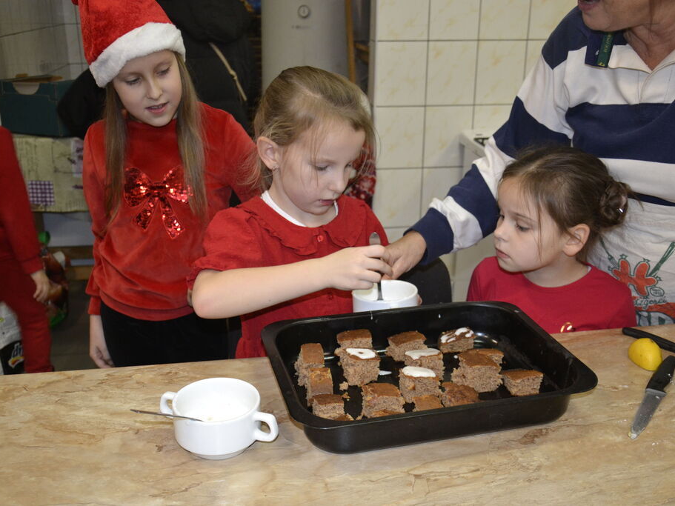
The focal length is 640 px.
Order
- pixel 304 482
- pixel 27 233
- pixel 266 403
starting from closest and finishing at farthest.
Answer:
pixel 304 482 < pixel 266 403 < pixel 27 233

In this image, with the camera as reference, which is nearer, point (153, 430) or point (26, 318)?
point (153, 430)

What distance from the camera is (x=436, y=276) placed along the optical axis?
1.68 metres

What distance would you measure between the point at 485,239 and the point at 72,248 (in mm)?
2476

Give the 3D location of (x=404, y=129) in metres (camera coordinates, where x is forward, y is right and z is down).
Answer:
(3.12, 0.32, -0.60)

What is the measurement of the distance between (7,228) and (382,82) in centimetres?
173

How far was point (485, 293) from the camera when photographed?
1.76 m

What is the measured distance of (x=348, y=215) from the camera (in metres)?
1.55

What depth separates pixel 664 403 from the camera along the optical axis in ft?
3.53

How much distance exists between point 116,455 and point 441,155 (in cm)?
253

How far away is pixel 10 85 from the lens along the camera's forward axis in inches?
125

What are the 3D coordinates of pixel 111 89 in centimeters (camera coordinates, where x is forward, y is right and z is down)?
(168, -59, -43)

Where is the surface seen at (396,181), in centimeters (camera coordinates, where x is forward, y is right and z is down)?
(322, 29, -36)

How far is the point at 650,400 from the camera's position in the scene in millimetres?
1062

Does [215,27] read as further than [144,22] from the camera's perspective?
Yes

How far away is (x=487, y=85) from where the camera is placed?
3094mm

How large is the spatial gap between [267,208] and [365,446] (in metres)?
0.67

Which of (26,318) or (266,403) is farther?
(26,318)

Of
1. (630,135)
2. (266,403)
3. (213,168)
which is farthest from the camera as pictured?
(213,168)

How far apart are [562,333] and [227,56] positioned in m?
1.97

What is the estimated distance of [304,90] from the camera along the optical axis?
1.37 meters

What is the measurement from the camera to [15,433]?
0.98m

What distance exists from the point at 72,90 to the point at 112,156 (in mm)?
1256
